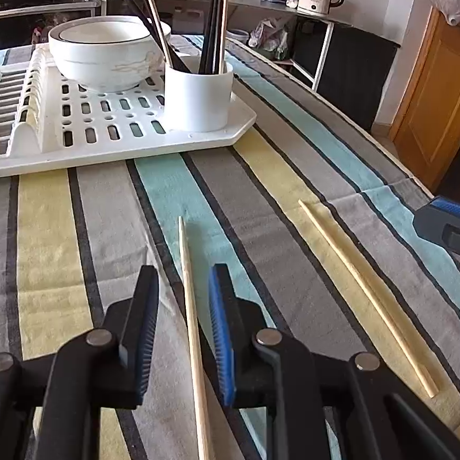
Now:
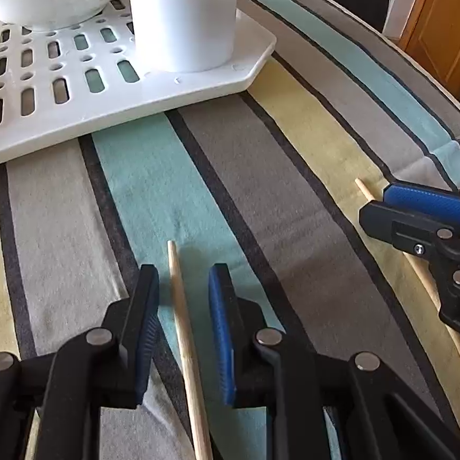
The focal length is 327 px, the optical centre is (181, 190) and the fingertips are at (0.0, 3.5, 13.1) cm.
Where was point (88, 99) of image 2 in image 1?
[132, 140]
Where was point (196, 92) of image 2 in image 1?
[200, 142]
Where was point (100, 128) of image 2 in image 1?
[139, 156]
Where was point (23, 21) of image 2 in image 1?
[82, 81]
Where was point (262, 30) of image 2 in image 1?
[248, 109]
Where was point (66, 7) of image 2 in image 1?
[116, 78]
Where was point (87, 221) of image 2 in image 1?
[130, 203]
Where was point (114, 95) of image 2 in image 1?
[149, 140]
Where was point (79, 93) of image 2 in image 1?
[126, 136]
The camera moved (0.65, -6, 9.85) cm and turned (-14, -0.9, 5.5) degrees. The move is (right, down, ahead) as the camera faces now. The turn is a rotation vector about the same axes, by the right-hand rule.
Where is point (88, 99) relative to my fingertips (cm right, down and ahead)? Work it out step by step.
In image 1: (132, 140)
Lens distortion: too large to triangulate
Estimated depth: about 18.0 cm
Right of the camera: about -5.4 cm
Down from the camera: about -5.3 cm
From the fingertips = (right, down, depth) - fingertips = (-5.4, -5.3, 18.0) - (0.0, 3.5, 13.1) = (-5.4, -8.8, 4.9) cm
Between the fingers? no
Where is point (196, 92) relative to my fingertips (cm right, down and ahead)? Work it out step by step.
In image 1: (200, 142)
Lens distortion: too large to triangulate
Estimated depth: about 17.1 cm
Right of the camera: about 0.8 cm
Down from the camera: about -5.3 cm
From the fingertips = (right, down, depth) - fingertips = (0.8, -5.3, 17.1) - (0.0, 3.5, 13.1) = (0.8, -8.8, 4.0) cm
Between the fingers? no
